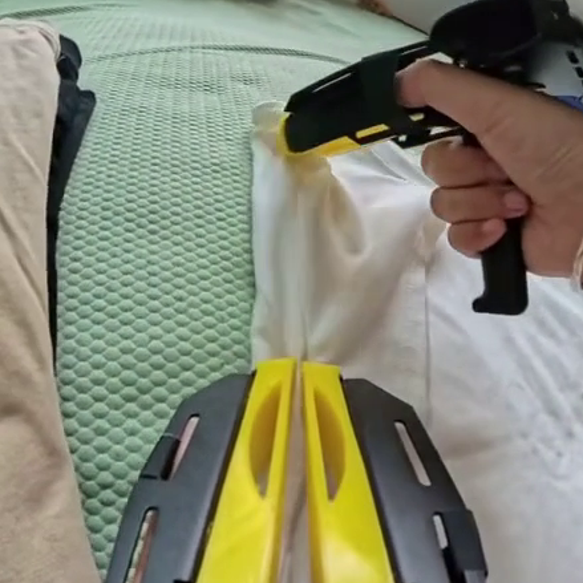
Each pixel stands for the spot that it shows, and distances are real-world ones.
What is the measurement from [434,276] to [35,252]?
0.24 meters

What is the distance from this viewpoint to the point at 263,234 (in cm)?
22.4

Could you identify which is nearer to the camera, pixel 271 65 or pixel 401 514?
pixel 401 514

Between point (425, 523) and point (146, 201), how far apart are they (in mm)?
225

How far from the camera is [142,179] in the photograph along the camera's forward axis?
23.5 cm

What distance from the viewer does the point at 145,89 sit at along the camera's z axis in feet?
1.02

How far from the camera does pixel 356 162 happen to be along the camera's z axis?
0.31m

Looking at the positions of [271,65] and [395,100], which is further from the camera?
[271,65]

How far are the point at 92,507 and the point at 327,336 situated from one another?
140 mm

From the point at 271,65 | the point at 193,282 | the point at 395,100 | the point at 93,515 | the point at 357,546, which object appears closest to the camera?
the point at 357,546

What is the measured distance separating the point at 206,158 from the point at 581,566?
386 mm

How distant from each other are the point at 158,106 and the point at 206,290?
0.20 m

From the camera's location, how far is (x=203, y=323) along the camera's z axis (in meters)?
0.18

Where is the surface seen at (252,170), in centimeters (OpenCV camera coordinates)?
(-2.8, -8.8, 26.9)

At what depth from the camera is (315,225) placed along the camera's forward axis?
0.23 m

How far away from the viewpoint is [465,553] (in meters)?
0.06

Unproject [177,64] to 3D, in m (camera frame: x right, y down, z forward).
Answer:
(-0.121, -0.251, 0.365)

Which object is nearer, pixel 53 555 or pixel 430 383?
pixel 53 555

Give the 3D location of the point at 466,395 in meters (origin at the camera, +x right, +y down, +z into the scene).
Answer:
(0.108, 0.060, 0.207)

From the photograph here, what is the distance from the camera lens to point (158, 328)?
177mm

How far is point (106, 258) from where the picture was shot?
0.19 metres

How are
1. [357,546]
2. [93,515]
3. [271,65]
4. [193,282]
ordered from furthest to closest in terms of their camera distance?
[271,65] > [193,282] > [93,515] > [357,546]

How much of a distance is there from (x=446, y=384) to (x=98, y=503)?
196 millimetres
